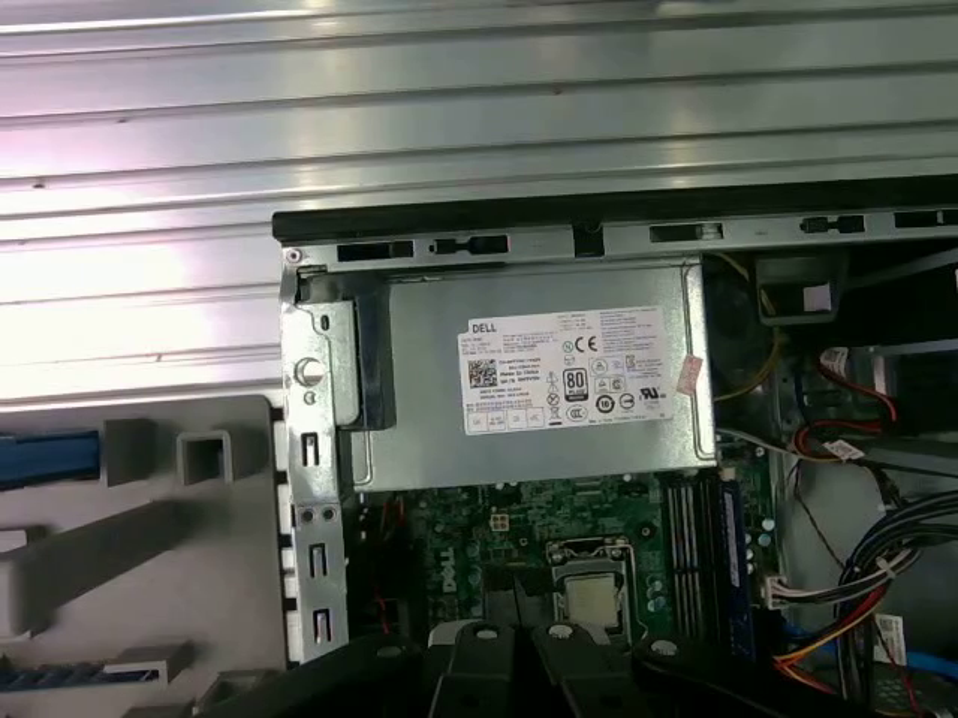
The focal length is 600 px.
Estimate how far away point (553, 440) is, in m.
0.219
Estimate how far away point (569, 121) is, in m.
0.386
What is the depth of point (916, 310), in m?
0.274
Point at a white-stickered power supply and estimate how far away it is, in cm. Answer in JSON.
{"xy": [524, 376], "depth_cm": 22.0}
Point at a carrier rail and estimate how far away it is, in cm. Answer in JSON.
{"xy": [45, 456], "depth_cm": 28.8}
